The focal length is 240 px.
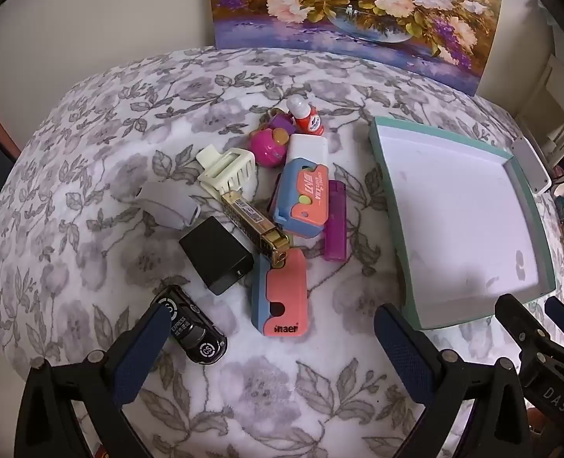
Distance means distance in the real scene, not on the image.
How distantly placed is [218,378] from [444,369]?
0.548ft

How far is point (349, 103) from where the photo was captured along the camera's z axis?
0.300 meters

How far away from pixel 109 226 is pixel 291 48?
0.450 meters

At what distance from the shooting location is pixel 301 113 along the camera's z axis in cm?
21.5

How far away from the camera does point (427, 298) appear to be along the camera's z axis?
189 millimetres

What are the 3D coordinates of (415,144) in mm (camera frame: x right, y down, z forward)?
(175, -111, 265)

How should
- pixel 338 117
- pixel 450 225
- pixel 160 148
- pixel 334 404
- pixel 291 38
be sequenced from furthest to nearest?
pixel 291 38 → pixel 338 117 → pixel 160 148 → pixel 450 225 → pixel 334 404

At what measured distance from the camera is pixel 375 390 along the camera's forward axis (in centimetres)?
15.7

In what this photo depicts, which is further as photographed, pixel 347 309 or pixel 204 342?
pixel 347 309

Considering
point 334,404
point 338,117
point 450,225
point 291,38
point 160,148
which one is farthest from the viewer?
point 291,38

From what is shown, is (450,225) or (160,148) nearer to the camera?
(450,225)

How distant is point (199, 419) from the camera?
0.143m

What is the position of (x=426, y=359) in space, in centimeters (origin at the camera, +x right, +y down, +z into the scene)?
(5.1, 4.4, 6.2)

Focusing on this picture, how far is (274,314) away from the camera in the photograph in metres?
0.167

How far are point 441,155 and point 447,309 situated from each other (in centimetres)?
20.2

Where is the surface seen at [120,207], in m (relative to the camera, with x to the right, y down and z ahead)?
(-0.183, -0.025, 0.227)

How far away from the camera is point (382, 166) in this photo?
22.4 cm

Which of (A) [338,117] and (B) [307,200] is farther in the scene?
(A) [338,117]

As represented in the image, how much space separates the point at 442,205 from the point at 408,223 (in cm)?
6.1

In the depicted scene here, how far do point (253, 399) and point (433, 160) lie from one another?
0.331m

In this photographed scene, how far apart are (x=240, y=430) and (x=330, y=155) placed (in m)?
0.287

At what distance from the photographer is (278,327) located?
16.2 centimetres

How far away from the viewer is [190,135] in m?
0.271
